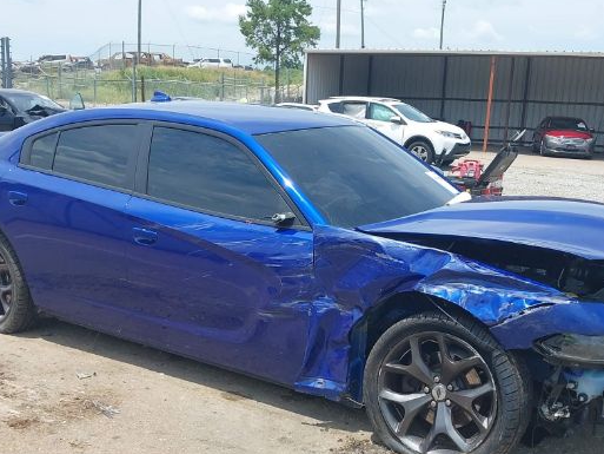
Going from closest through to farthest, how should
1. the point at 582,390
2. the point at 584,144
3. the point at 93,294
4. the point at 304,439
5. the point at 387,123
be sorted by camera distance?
the point at 582,390 < the point at 304,439 < the point at 93,294 < the point at 387,123 < the point at 584,144

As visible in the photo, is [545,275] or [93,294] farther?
[93,294]

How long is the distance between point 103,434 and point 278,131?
1.89 m

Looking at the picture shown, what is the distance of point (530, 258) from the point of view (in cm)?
352

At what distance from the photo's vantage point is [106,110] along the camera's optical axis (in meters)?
4.94

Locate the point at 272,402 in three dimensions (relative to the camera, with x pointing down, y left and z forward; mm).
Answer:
(979, 165, 4363)

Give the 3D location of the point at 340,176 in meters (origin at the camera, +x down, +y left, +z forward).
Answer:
(-0.28, -0.21, 4.38)

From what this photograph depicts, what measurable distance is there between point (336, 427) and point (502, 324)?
1.18 metres

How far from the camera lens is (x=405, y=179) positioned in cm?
472

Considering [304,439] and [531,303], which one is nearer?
[531,303]

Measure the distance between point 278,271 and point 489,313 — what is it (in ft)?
3.61

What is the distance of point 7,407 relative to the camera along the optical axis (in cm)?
427

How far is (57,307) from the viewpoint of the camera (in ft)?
16.6

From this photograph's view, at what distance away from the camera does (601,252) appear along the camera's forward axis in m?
3.37

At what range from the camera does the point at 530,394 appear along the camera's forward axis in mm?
3384

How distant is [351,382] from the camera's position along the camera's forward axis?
3.84 meters

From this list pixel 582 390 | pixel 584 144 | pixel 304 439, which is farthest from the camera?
pixel 584 144

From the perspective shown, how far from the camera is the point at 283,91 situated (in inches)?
1676

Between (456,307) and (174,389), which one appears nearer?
(456,307)

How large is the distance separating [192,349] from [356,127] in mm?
1809

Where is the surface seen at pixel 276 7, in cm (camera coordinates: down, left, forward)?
(-1276, 149, 4736)

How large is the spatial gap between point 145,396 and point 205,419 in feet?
1.58

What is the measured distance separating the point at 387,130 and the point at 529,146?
11665mm
